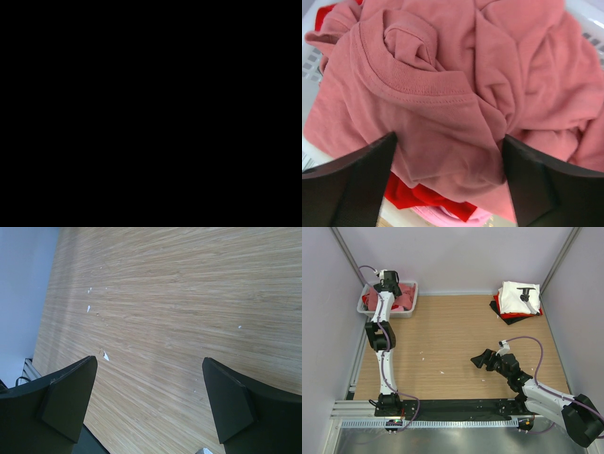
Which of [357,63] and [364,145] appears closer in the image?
[357,63]

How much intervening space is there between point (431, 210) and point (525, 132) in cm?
11.5

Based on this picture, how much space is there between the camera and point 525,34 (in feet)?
0.464

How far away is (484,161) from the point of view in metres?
0.125

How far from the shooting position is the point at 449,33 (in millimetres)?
138

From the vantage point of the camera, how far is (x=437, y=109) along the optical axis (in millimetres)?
116

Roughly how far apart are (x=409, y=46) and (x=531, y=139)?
123mm

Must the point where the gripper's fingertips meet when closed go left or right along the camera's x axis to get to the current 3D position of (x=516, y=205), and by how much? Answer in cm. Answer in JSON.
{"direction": "right", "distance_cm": 4.2}

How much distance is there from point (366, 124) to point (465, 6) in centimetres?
11.7

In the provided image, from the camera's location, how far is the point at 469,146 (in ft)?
0.410

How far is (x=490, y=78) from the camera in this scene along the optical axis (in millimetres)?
132

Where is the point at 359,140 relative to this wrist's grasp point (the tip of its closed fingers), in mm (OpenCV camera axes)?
(-75, 4, 4)

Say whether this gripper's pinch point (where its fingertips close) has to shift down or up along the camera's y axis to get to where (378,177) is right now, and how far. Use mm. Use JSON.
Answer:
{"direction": "down", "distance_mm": 20}

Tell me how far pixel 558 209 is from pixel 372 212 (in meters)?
0.094

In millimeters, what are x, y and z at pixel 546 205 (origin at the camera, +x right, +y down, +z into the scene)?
(40, 39, 79)

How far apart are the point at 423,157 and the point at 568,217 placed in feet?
0.291

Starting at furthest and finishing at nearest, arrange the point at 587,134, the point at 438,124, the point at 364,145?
the point at 587,134, the point at 364,145, the point at 438,124

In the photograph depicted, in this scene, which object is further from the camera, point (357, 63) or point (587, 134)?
point (587, 134)

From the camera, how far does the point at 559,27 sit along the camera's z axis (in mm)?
156

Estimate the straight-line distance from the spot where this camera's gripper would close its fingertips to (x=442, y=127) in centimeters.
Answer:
2.8

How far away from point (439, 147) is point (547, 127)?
3.79 inches

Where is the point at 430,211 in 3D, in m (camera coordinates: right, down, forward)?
(-0.022, 0.094, 0.179)

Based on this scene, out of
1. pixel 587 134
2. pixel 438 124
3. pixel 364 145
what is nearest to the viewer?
pixel 438 124

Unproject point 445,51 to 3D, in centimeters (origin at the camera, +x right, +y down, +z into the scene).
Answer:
(-0.6, -4.7, 13.8)

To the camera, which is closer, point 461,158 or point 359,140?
point 461,158

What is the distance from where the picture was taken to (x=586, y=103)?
0.164m

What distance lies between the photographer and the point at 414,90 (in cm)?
11.7
